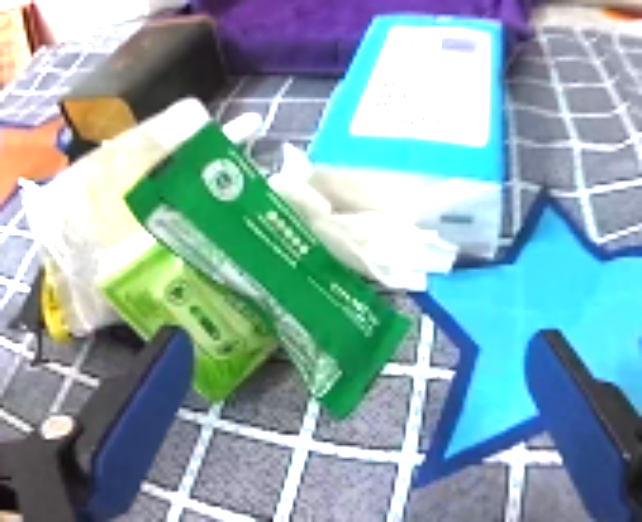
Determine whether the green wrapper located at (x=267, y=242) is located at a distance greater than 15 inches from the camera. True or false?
false
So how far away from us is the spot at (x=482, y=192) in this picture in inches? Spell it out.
seven inches
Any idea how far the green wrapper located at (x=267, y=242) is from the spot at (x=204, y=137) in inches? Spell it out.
two inches
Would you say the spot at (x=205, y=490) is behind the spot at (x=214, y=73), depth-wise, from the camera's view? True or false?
false
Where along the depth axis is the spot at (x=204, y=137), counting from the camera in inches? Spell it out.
seven inches
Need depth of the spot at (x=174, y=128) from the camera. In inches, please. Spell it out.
eight inches
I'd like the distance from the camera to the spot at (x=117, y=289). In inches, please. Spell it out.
six inches
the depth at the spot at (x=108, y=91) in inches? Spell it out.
eleven inches
